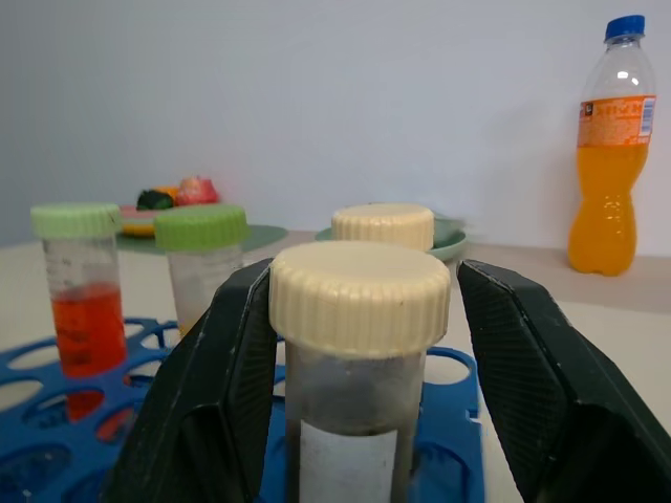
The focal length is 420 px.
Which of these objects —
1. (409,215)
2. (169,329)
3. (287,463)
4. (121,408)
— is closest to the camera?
(287,463)

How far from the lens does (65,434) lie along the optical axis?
0.467ft

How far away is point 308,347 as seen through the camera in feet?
0.234

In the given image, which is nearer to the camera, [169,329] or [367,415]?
[367,415]

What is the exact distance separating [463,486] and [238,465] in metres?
0.083

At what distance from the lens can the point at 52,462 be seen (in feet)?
0.441

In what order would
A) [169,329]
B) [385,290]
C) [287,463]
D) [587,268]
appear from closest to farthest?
[385,290] < [287,463] < [169,329] < [587,268]

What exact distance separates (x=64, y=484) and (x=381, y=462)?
99 mm

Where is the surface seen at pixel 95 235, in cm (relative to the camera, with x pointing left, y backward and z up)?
(10.0, -17.4, 0.6)

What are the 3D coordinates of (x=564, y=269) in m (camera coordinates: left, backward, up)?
(-0.256, -0.452, -0.022)

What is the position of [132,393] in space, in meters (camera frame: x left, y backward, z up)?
(0.081, -0.167, -0.059)

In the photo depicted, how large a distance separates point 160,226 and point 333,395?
99mm

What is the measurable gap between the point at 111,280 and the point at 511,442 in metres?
0.173

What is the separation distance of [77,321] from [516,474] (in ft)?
0.588

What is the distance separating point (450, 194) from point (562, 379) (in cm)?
53.7

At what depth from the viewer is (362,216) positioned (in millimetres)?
122

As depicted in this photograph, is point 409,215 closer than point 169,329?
Yes

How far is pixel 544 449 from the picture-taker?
6.4 centimetres

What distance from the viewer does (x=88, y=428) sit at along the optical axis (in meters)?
0.145

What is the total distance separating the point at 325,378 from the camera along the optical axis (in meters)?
0.075

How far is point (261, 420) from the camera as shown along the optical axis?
7.8 centimetres

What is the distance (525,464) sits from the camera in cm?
7.0
